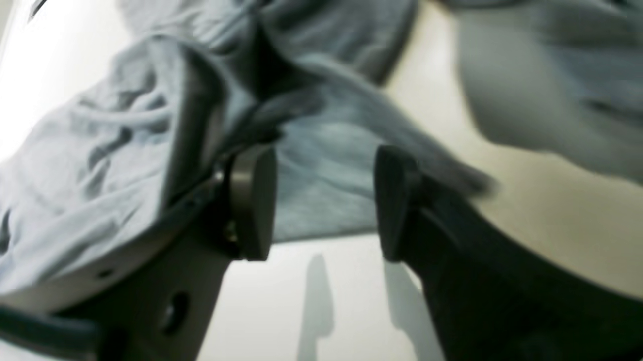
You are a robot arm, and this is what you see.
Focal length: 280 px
the surface at <618, 146> depth from viewpoint	5 in
depth to the surface at <596, 213>	5 in
the surface at <6, 82> distance to camera	18 in
3D distance between the surface at <369, 282> and the surface at <572, 225>	4 in
the surface at <596, 213> ↔ the surface at <440, 85> distance	4 in
the surface at <572, 225> distance from lens	6 in
the surface at <369, 282> range from camera	7 in
